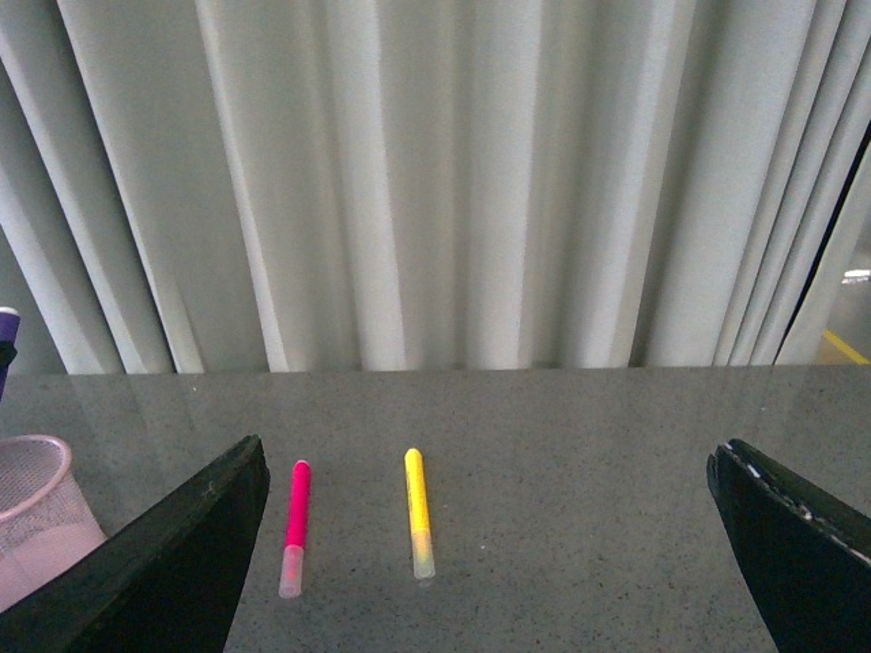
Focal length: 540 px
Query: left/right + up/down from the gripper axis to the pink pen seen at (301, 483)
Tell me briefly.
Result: Move 12.9cm left and 28.6cm down.
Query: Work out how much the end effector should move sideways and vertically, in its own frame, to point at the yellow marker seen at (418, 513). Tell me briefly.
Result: It's 2.4cm left and 28.6cm down in the gripper's frame.
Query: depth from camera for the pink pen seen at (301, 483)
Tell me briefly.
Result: 48.0cm or so.
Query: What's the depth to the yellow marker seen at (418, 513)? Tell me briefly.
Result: Approximately 45.0cm.
